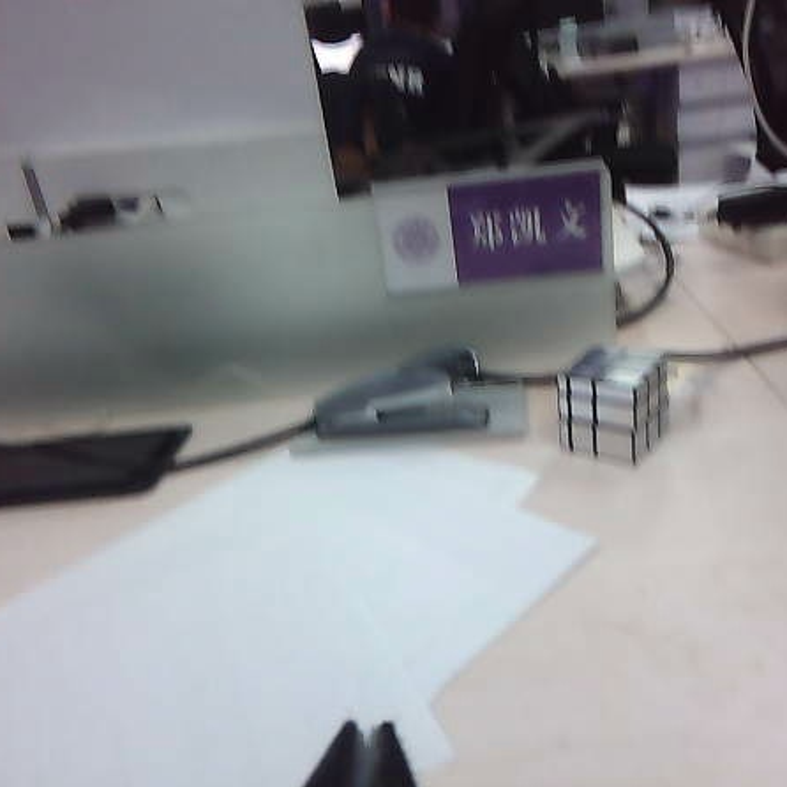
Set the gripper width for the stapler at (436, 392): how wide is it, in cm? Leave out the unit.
5.9
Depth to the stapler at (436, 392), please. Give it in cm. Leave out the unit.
61.6
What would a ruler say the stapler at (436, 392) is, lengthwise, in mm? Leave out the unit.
157
